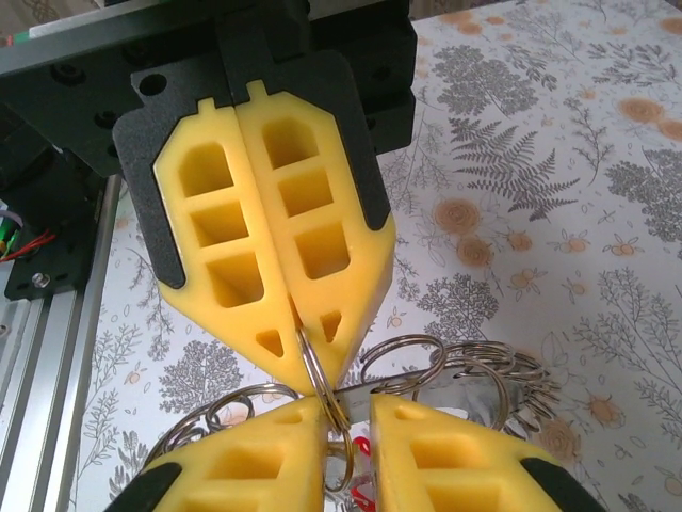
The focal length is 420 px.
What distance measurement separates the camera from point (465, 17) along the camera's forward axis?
572 millimetres

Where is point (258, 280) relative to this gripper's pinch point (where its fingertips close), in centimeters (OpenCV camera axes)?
(-2.1, -3.0, 0.2)

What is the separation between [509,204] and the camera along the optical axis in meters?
0.370

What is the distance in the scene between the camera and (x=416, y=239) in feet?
1.182

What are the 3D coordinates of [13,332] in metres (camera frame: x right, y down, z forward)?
(-0.284, 0.066, 0.353)

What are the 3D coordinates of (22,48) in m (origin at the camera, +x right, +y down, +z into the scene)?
(-0.070, -0.045, 0.090)

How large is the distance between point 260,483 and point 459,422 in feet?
0.119

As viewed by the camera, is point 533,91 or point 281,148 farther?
point 533,91

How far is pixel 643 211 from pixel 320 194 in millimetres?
365

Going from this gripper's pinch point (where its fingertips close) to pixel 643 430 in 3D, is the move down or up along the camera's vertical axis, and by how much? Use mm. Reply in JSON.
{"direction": "down", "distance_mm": 72}

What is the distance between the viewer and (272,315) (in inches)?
3.34

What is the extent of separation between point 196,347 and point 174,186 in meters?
0.266

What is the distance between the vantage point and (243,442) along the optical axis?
0.070m

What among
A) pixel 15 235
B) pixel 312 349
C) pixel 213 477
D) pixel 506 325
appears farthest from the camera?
pixel 15 235

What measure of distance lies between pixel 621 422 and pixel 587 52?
43.4 centimetres

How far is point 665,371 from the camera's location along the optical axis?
0.895ft

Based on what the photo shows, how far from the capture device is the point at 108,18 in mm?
91

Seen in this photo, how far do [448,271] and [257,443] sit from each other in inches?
11.24

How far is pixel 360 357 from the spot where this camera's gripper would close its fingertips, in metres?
0.206

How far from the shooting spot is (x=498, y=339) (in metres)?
0.300

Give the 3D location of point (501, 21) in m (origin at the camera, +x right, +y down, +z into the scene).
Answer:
(0.211, -0.314, 0.554)

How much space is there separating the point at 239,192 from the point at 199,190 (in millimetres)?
13

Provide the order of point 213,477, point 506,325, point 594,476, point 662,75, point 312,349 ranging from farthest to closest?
point 662,75, point 506,325, point 594,476, point 312,349, point 213,477

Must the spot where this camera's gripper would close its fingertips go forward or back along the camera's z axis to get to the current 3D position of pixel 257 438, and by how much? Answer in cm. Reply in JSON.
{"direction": "back", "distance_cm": 2.2}

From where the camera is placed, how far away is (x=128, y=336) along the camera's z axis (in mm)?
337
